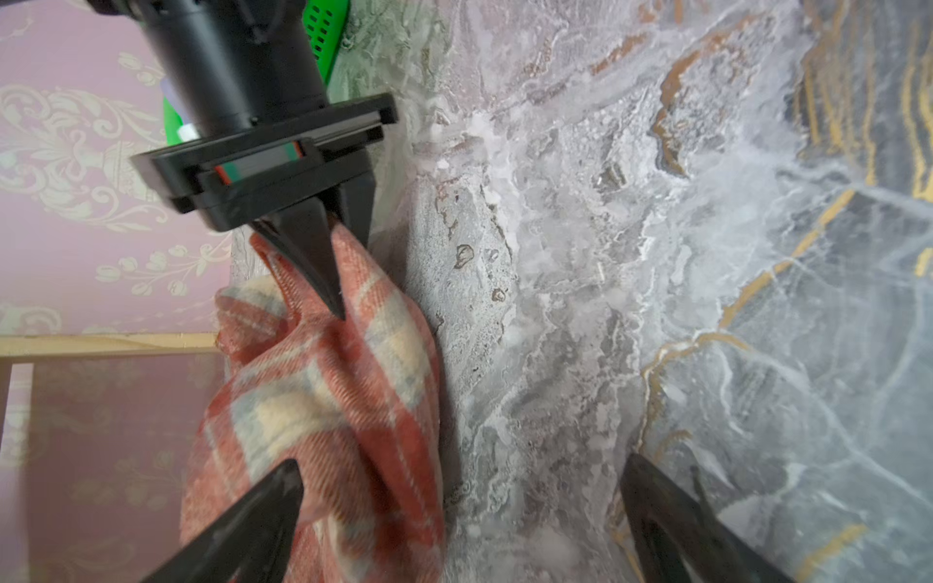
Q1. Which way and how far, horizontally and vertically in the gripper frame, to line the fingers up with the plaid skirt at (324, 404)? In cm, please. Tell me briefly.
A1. Move the gripper 6.2 centimetres left and 2.1 centimetres down.

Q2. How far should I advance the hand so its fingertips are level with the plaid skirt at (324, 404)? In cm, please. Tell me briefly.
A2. It's 4.5 centimetres.

